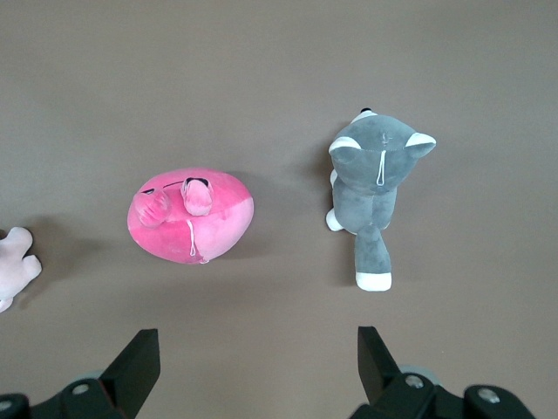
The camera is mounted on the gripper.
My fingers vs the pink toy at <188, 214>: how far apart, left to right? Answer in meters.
left 0.109 meters

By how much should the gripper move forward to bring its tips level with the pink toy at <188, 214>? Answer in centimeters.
28.9 centimeters

